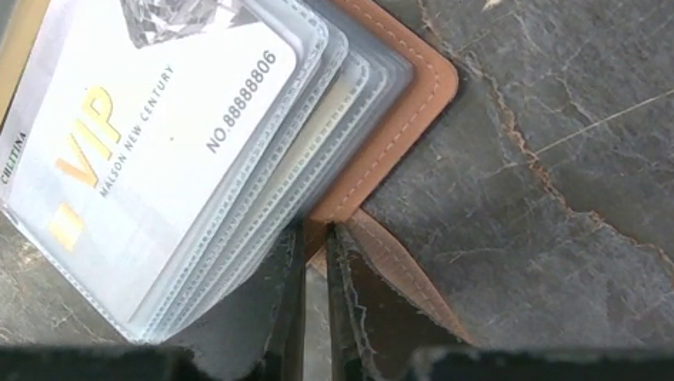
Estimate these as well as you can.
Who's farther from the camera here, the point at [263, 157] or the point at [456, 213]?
point at [456, 213]

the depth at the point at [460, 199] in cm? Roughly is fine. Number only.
14

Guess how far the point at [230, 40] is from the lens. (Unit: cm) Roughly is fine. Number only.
11

